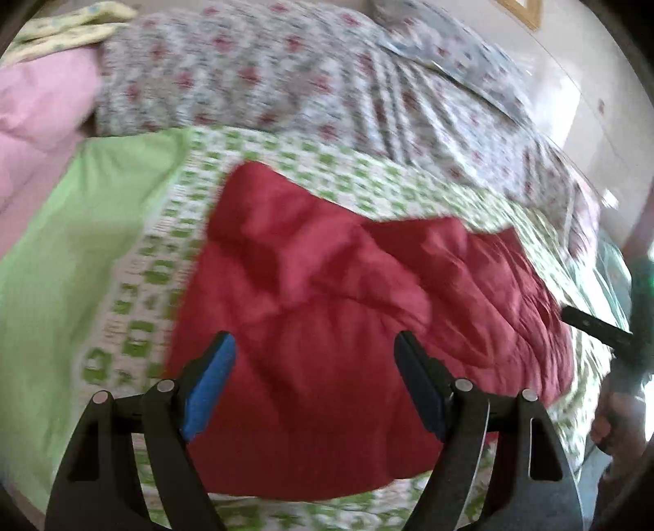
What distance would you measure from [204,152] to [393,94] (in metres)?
0.423

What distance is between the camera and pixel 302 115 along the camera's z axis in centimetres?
44.9

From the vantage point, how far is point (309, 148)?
0.491 metres

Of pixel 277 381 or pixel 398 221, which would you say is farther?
pixel 398 221

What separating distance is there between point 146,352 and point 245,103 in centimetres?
47.7

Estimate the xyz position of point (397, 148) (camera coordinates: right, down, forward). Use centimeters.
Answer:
(19.8, -28.4, 53.2)

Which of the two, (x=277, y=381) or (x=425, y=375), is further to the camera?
(x=277, y=381)

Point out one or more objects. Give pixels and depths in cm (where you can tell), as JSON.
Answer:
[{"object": "floral-patterned cover", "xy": [311, 82], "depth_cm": 40.0}, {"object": "pink quilt", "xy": [37, 123]}, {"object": "green-and-white checked bedspread", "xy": [135, 294], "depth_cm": 25.6}, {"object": "red padded garment", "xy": [335, 311], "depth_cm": 19.8}, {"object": "plain light-green sheet", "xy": [61, 262]}]

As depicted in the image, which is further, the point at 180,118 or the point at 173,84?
the point at 180,118

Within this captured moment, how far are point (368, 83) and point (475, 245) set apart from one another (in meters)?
0.385

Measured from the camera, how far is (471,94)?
46.2 centimetres

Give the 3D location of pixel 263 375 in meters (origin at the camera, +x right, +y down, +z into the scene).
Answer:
(-0.035, 0.074, 0.159)

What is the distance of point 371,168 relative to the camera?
1.723 ft

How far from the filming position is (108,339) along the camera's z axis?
0.682 feet

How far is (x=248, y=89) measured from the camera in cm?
40.1

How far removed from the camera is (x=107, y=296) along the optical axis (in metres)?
0.240

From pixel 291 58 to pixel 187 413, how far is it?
0.539 meters

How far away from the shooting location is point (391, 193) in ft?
1.734
